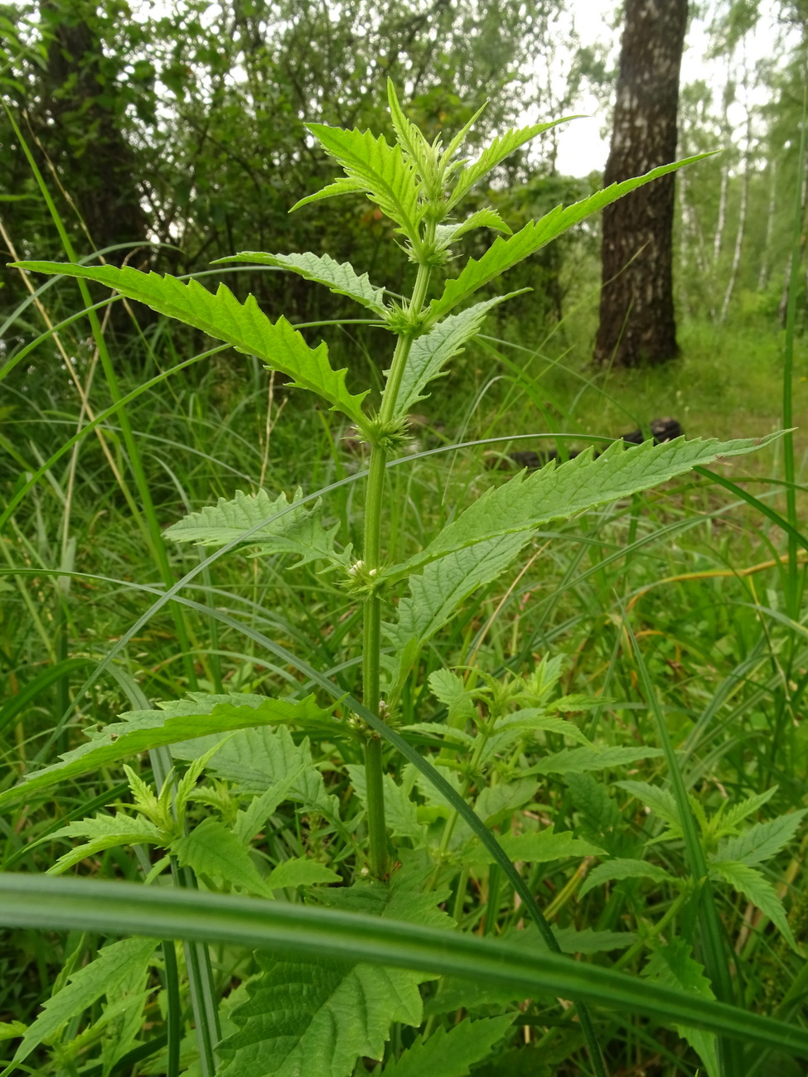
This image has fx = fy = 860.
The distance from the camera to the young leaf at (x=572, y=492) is 31.5 cm.
